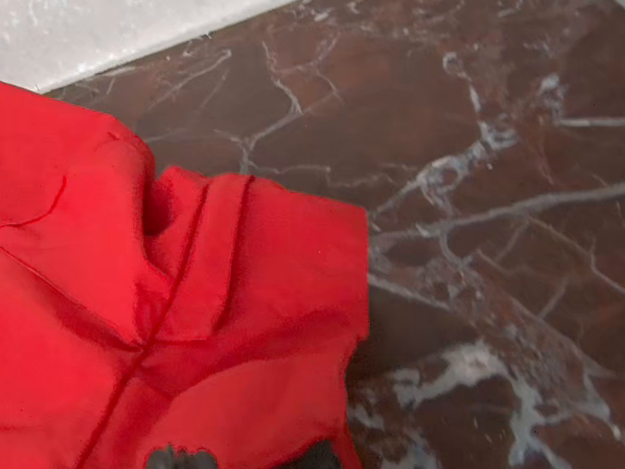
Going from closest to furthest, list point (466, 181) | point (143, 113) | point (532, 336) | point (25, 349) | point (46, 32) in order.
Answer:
point (25, 349) → point (532, 336) → point (466, 181) → point (143, 113) → point (46, 32)

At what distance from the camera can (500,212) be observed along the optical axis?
1.070ft

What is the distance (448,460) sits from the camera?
0.264m

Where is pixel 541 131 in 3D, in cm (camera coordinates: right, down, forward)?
(13.0, -6.0, 35.2)

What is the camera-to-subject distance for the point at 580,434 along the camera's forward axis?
26.6cm

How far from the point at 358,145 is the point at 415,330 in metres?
0.126

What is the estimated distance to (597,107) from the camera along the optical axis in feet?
1.164

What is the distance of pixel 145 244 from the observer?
0.929 ft

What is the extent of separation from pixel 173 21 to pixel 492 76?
294mm

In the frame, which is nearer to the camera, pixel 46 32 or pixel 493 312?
pixel 493 312

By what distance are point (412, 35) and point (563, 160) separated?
14.3 cm

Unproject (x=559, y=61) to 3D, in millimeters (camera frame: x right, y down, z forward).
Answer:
(152, -107, 379)

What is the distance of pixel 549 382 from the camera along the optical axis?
27.8cm

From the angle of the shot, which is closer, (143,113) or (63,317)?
(63,317)

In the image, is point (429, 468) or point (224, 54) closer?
point (429, 468)

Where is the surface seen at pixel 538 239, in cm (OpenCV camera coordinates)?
(11.2, 0.0, 31.5)

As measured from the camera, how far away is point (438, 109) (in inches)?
14.69

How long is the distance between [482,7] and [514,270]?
21.0cm

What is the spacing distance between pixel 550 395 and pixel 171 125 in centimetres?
29.5

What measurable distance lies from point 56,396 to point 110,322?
0.141 ft

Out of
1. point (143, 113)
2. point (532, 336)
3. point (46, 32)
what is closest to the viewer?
point (532, 336)

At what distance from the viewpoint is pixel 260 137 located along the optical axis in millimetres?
385

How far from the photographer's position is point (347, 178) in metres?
0.353
